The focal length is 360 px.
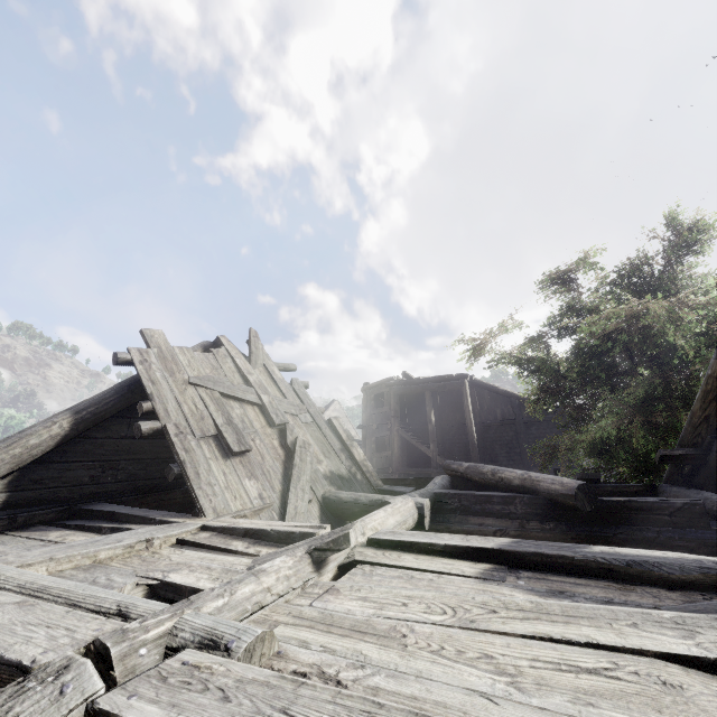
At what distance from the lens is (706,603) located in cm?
213

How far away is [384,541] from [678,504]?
531cm

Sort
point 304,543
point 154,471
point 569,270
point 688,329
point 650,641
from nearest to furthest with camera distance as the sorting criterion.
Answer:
point 650,641, point 304,543, point 154,471, point 688,329, point 569,270

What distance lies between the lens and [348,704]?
1.19 metres

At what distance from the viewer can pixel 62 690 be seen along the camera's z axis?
1243 mm

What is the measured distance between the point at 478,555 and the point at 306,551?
4.74 ft

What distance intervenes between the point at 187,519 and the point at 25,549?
1.55 meters

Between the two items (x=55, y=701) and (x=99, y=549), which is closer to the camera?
(x=55, y=701)

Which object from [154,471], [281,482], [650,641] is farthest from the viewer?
[154,471]

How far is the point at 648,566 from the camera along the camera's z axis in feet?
8.57

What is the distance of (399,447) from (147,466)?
1724cm

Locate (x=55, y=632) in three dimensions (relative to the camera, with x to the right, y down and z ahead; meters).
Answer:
(-1.34, 1.21, 1.58)

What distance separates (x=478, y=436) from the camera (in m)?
22.4

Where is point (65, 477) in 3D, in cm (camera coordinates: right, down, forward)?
(-433, 177, 530)

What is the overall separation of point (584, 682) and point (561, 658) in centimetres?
14

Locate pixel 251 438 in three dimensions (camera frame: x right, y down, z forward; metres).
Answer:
(-1.85, 1.38, 6.19)

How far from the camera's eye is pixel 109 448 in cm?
591

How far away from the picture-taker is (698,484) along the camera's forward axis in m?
6.88

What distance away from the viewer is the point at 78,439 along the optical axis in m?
5.52

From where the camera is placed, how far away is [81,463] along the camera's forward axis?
5512 mm

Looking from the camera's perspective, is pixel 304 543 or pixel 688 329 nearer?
pixel 304 543

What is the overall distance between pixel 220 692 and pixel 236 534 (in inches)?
119

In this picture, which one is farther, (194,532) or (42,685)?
(194,532)
